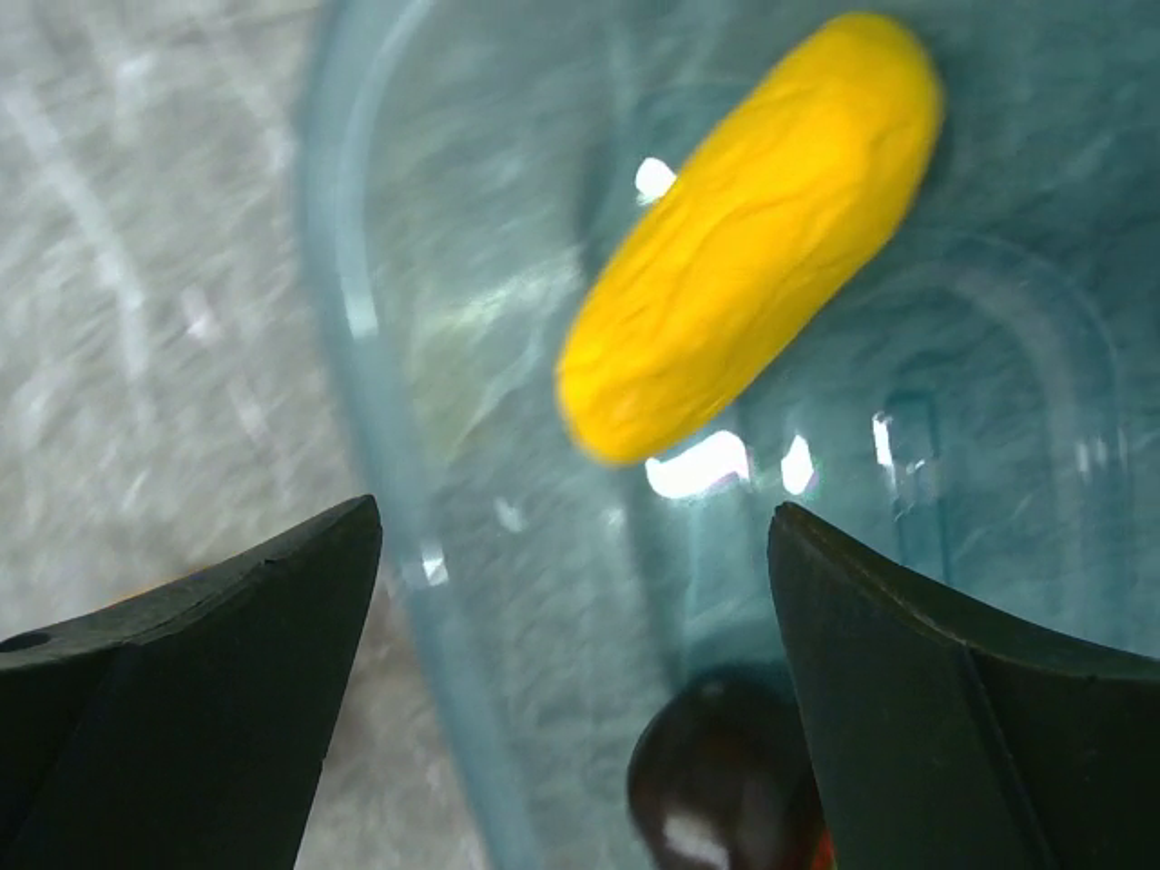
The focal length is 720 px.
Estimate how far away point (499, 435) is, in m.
0.26
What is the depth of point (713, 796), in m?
0.21
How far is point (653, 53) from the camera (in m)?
0.20
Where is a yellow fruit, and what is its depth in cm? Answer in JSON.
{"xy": [794, 191], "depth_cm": 14.9}
